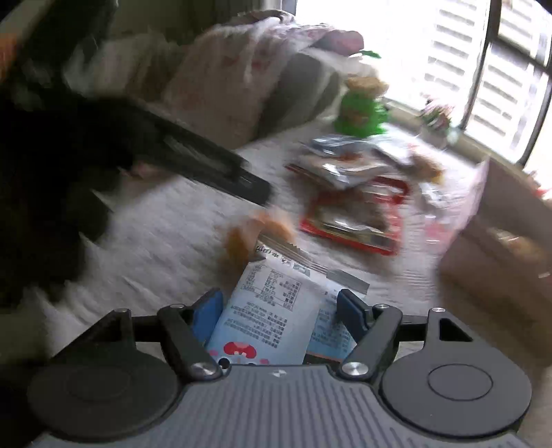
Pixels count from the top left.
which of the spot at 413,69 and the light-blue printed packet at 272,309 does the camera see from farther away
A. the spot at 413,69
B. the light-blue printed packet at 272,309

A. the spot at 413,69

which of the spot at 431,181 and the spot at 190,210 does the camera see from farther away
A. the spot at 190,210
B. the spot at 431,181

B. the spot at 431,181

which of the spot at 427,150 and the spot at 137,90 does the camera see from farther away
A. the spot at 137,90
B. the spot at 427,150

A. the spot at 137,90

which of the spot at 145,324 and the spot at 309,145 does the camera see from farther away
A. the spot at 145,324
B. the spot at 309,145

B. the spot at 309,145

